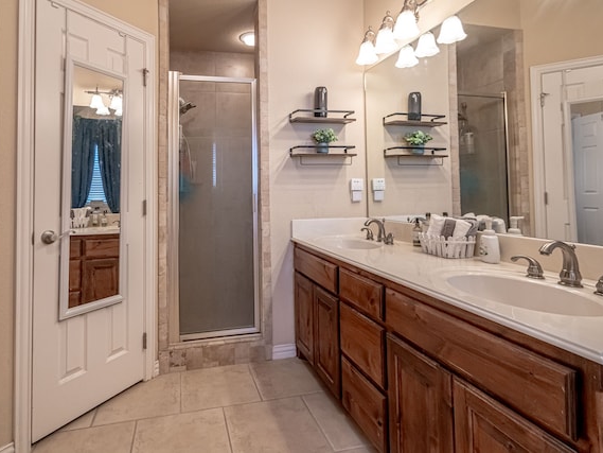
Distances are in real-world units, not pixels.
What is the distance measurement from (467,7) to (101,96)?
197cm

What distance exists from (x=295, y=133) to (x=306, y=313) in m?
1.26

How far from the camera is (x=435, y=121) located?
228 cm

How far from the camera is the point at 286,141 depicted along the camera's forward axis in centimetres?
274

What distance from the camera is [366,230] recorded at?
111 inches

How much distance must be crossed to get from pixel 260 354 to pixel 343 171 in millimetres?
1447

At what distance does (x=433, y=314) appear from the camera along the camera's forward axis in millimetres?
1171

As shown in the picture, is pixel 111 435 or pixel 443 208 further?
pixel 443 208

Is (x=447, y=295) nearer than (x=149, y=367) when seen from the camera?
Yes

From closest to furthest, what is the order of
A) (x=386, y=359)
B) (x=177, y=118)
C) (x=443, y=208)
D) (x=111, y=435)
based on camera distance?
(x=386, y=359) < (x=111, y=435) < (x=443, y=208) < (x=177, y=118)

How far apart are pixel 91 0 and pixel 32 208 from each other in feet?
3.81

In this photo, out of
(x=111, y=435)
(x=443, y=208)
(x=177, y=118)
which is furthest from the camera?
(x=177, y=118)

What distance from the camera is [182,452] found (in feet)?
5.64

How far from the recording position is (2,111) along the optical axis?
167cm

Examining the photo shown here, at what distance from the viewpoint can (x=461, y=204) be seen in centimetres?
203

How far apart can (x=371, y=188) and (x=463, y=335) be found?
1.91 m

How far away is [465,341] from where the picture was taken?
3.38 feet

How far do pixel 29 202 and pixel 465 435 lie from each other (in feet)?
6.41

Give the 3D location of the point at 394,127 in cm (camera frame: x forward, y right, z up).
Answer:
(263, 64, 67)

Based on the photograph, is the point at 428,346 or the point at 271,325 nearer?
the point at 428,346

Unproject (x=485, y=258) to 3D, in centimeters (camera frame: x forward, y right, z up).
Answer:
(163, 78, -13)

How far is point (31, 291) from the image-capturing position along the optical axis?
181cm

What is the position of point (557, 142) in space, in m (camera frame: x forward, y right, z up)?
(1.40, 0.94, 0.31)
